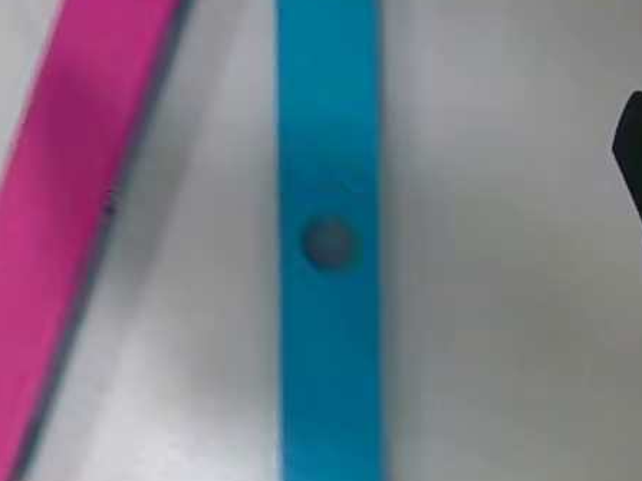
Please report the distance between the lens and the pink strip at (x=48, y=213). Answer: The distance between the camera and the pink strip at (x=48, y=213) comes out to 0.162 m.
is the point at (x=539, y=336) further away than 0.3 m from cam Answer: no
What is the distance between the camera and the point at (x=219, y=386)? Answer: The point at (x=219, y=386) sits 0.173 m from the camera.
the depth at the point at (x=585, y=286)? Answer: The distance between the lens and the point at (x=585, y=286) is 0.169 m.
Please report the distance between the lens and the point at (x=602, y=473). Answer: The z-distance from the camera to the point at (x=602, y=473) is 0.170 m.
